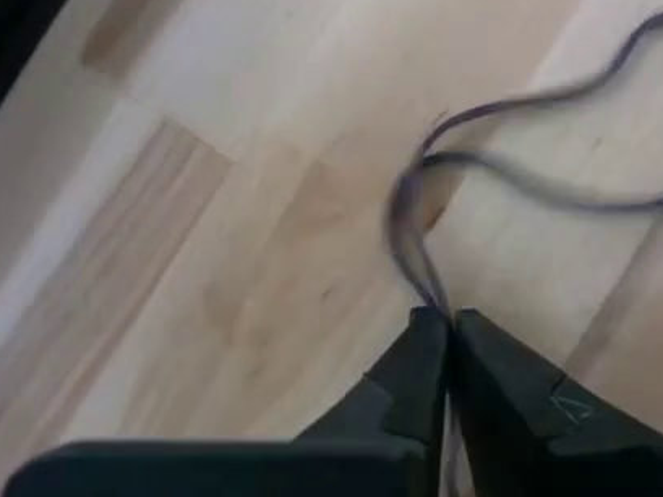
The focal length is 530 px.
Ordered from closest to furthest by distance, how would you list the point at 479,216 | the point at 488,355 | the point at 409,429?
1. the point at 409,429
2. the point at 488,355
3. the point at 479,216

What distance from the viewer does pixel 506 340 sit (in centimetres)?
8.7

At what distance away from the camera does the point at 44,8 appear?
119mm

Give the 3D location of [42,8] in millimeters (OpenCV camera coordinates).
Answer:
(-61, -51, 119)

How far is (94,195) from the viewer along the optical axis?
119mm

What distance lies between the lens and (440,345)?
0.086 meters

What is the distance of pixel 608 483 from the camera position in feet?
0.133

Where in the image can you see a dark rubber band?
[576, 123]

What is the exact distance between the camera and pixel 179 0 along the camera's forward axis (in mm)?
116

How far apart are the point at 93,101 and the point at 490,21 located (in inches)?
3.39

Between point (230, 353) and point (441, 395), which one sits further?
point (230, 353)

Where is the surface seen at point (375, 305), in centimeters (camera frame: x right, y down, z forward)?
(0.9, 1.2, 10.8)

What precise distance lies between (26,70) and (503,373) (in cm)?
11.7

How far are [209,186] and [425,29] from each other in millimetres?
56

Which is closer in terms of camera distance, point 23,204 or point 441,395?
point 441,395

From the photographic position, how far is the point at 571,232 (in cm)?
10.1

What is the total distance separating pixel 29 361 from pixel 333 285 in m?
0.068

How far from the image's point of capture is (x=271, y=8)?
11.2 cm
